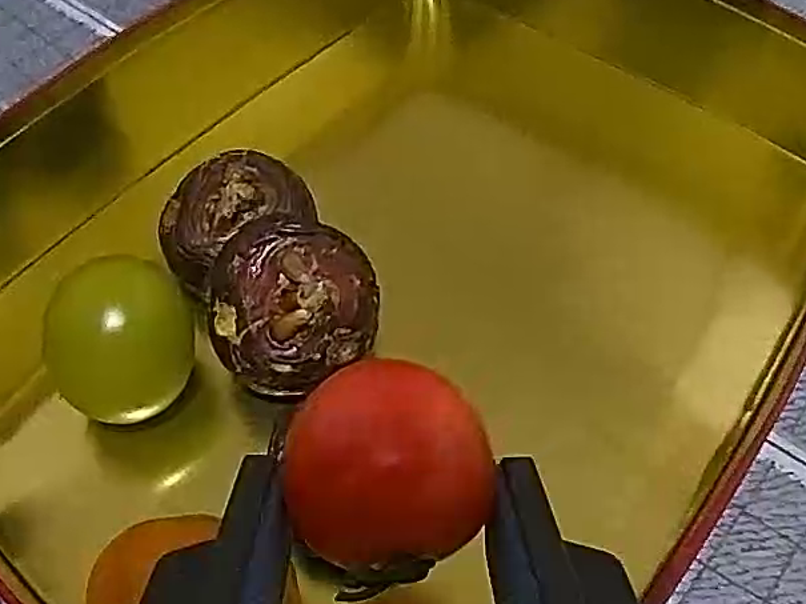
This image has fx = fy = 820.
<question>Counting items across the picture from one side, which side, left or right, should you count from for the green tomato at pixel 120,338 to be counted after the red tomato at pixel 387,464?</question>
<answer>Right.</answer>
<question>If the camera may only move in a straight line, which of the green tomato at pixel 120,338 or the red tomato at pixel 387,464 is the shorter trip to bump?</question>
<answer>The red tomato.</answer>
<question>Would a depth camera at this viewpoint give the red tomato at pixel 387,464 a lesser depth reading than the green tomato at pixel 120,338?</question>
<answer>Yes.</answer>
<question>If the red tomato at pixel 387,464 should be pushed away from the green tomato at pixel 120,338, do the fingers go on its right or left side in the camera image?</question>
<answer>Left.</answer>
